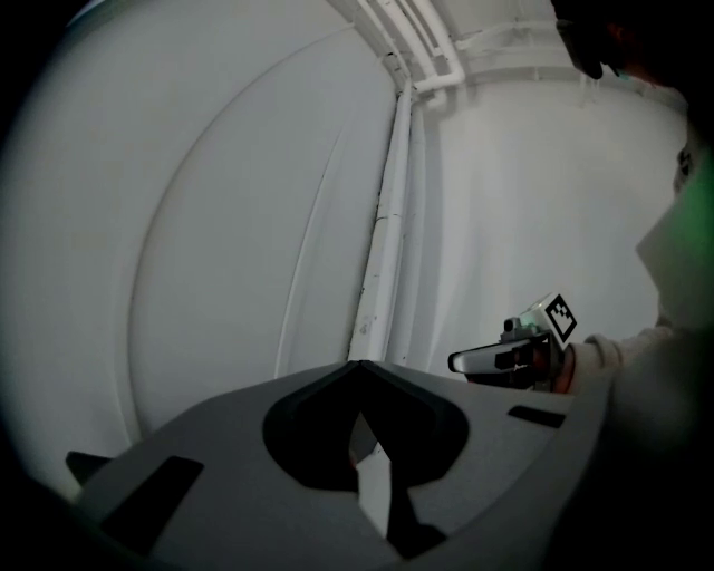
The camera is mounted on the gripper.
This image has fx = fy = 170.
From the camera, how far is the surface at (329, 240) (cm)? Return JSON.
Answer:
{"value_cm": 43.1}
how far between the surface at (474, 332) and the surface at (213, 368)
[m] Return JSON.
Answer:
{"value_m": 0.957}
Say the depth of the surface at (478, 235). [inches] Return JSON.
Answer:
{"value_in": 30.6}
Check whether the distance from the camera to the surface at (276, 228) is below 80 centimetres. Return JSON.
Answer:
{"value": true}
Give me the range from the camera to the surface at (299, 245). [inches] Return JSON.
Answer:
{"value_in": 14.3}
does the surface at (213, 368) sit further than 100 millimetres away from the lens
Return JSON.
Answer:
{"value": true}
